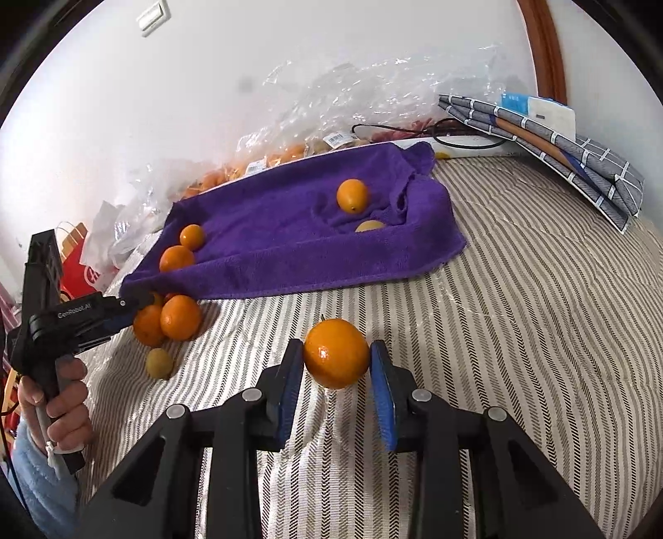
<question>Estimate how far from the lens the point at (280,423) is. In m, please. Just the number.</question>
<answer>0.066</answer>
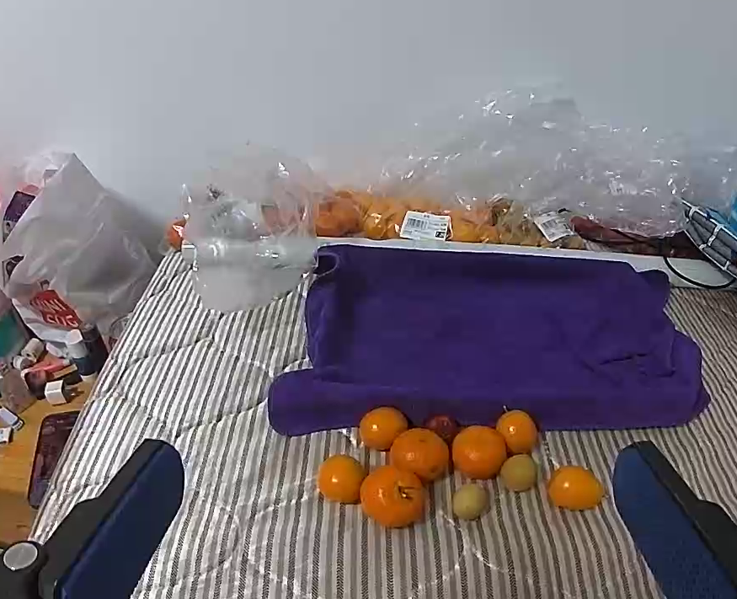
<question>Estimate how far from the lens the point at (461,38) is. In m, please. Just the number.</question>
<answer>0.585</answer>
